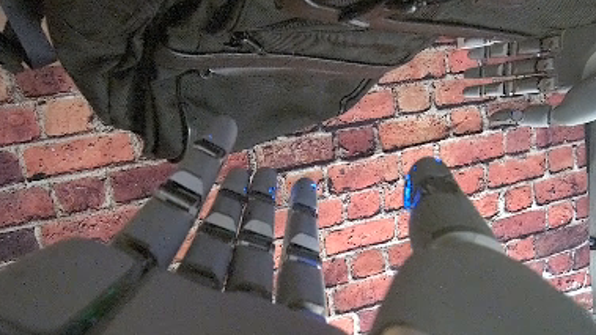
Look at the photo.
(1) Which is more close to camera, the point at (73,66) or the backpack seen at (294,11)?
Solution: the backpack seen at (294,11)
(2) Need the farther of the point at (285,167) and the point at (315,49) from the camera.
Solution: the point at (285,167)
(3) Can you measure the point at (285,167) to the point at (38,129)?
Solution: 477 mm
